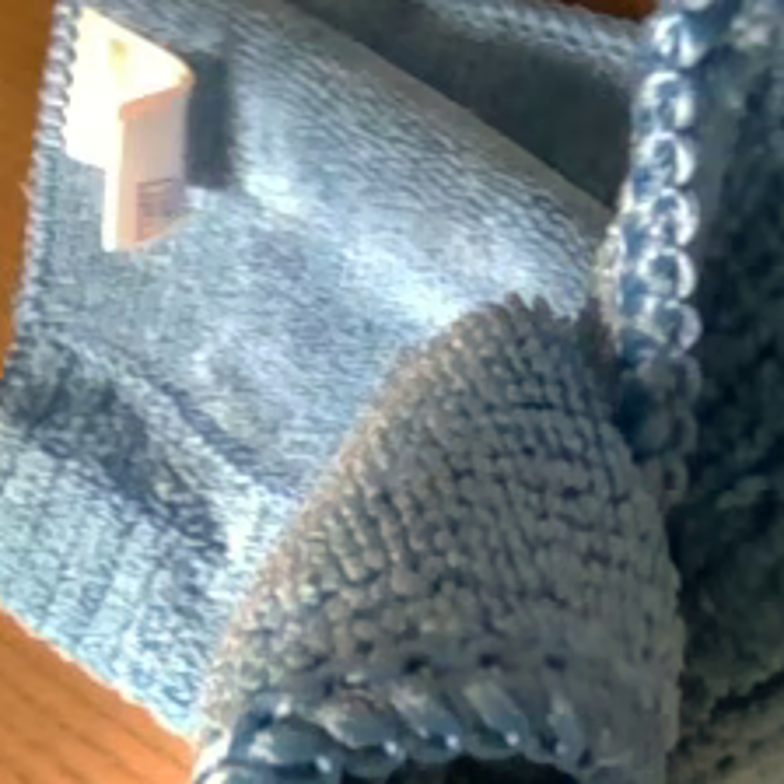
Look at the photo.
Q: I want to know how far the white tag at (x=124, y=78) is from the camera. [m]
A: 0.153
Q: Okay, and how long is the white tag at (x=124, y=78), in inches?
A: 1.2
